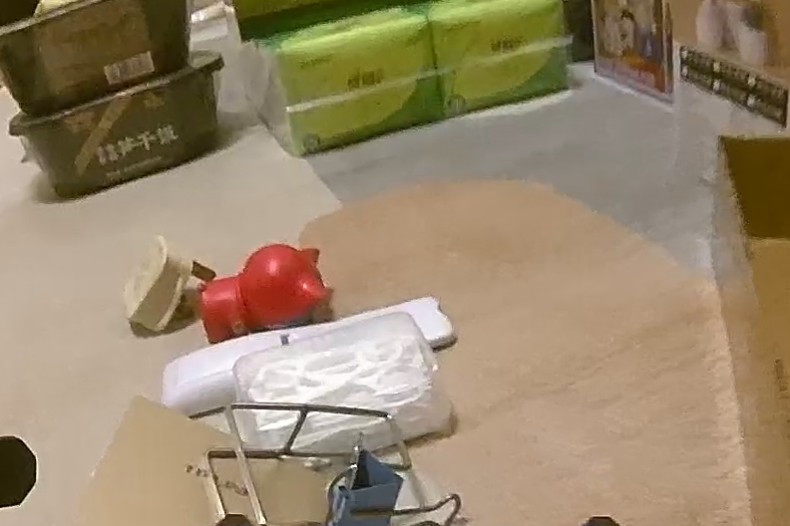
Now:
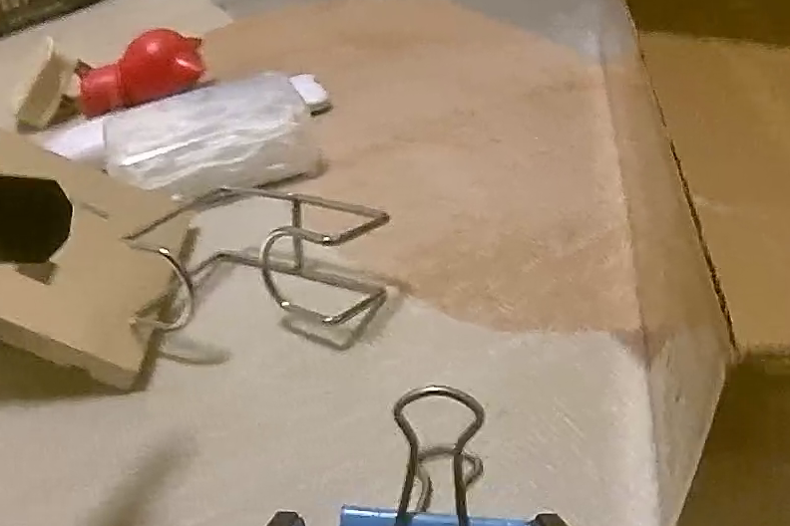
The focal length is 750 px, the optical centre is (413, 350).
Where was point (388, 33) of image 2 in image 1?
[502, 236]
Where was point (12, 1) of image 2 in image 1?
[109, 154]
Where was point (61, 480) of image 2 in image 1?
out of view
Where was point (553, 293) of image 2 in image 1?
out of view
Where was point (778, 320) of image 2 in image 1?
out of view
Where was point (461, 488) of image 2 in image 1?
out of view
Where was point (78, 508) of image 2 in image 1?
out of view
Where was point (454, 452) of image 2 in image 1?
out of view
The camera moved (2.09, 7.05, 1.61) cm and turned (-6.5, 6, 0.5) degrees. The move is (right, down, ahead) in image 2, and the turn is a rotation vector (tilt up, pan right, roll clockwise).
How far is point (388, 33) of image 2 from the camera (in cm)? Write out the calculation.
Same point in image 1: (502, 236)
Lens distortion: too large to triangulate
Depth by eye ≈ 41.4 cm
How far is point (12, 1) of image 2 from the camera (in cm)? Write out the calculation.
Same point in image 1: (109, 154)
Lens distortion: too large to triangulate
Depth by eye ≈ 53.0 cm
